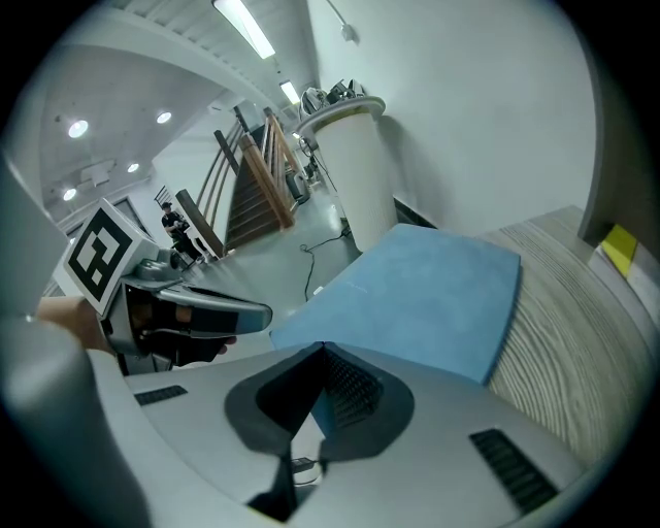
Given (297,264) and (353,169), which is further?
(297,264)

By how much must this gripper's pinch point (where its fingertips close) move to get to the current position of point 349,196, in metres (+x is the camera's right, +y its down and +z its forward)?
(0.114, -0.405, 0.611)

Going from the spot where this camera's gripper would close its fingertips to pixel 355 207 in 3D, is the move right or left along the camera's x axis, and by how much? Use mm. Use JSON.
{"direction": "right", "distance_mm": 148}

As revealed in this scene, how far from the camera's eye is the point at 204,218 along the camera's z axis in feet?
7.15

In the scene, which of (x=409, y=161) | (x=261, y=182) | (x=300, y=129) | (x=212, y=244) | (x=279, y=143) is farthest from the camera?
(x=279, y=143)

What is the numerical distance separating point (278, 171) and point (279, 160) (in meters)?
0.45

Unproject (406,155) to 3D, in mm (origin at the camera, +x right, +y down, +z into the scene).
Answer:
(459, -652, 723)

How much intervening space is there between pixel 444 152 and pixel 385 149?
0.71 metres

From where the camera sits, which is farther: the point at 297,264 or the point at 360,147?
the point at 297,264

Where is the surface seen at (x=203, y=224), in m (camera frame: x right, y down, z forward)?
(-2.029, -0.721, 2.110)

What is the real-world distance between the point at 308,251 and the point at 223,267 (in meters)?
1.46

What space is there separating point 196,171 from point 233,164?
115.3cm

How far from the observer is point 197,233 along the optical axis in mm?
2114

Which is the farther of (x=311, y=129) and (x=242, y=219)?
(x=242, y=219)

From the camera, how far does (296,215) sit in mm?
2467

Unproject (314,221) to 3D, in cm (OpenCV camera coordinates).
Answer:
(-16.4, -58.3, 187.7)

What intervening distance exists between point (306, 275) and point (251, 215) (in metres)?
2.04

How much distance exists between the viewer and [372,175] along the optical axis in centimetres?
62.6

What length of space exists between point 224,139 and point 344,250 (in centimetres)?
428.4

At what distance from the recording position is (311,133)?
589 millimetres

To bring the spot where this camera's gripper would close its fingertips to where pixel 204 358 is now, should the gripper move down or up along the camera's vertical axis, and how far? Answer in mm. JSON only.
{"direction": "down", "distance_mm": 37}

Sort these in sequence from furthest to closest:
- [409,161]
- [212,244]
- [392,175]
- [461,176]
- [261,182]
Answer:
1. [212,244]
2. [261,182]
3. [392,175]
4. [409,161]
5. [461,176]

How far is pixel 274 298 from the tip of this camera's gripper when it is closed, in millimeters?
967

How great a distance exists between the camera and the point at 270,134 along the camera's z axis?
7.417ft

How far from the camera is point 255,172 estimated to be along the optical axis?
5.339 feet

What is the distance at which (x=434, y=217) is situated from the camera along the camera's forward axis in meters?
0.71

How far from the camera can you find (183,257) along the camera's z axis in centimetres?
274.5
